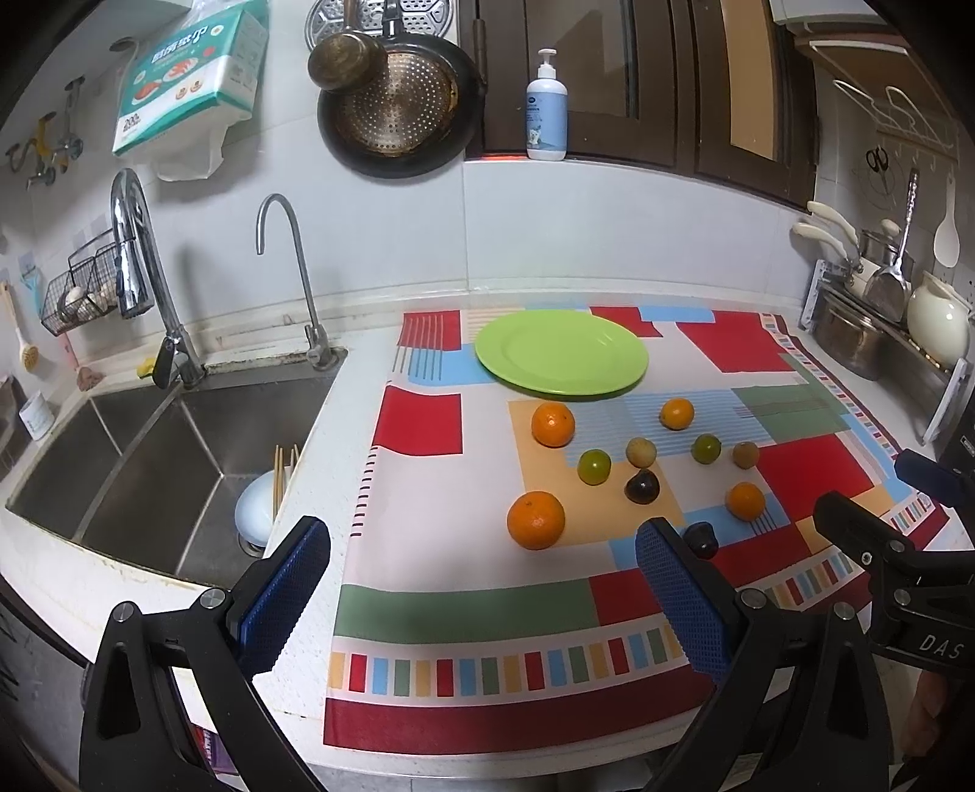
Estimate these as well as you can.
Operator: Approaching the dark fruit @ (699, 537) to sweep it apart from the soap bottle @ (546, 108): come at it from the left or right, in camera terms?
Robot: left
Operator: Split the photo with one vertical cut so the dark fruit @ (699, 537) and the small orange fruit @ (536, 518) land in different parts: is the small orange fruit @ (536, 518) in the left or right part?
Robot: left
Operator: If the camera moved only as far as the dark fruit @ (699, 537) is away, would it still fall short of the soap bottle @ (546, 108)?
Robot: yes
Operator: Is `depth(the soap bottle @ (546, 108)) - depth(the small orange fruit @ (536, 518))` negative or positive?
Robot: positive
